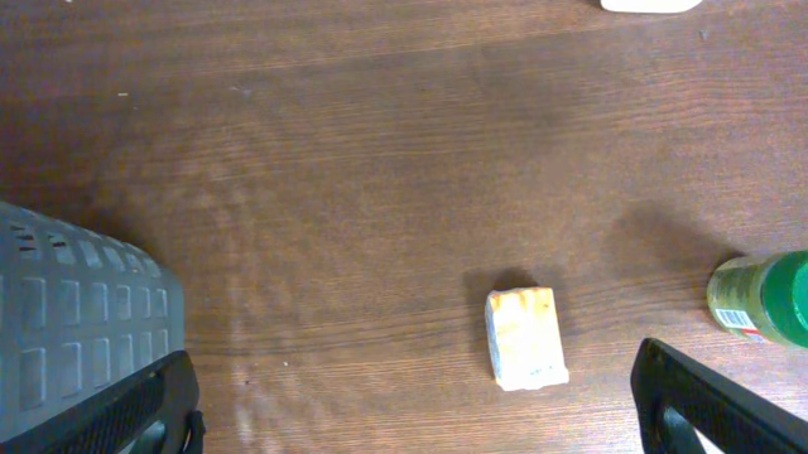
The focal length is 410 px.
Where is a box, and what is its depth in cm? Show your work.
Location: (524, 334)
Edge pixels: (514, 288), (534, 389)
Size in pixels = √((534 - 514)² + (389 - 288)²) = 103 px
Actual size ≈ 7.7 cm
Depth = focal length × actual size / size in pixels = 410 × 7.7 / 103 = 30.7 cm
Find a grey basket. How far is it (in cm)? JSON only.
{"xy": [76, 314], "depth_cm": 22.7}
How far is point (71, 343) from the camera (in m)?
0.22
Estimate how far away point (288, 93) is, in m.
0.40
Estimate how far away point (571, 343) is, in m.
0.34
